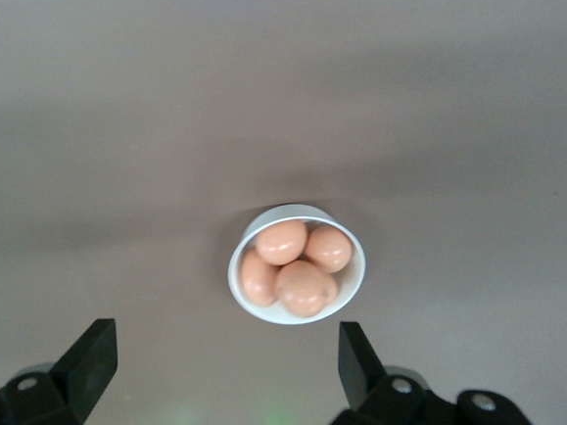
How far does the bowl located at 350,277 sit to either side of the jaws (inches)? Round it.
Answer:
4 inches right
How much more must the gripper move forward for its fingers to be level with the bowl (inches)? Round it.
Answer:
7 inches
Checking: how far is the smooth tan-orange egg located at 259,275 from my camera right now (inches)? Round it.
Answer:
13 inches
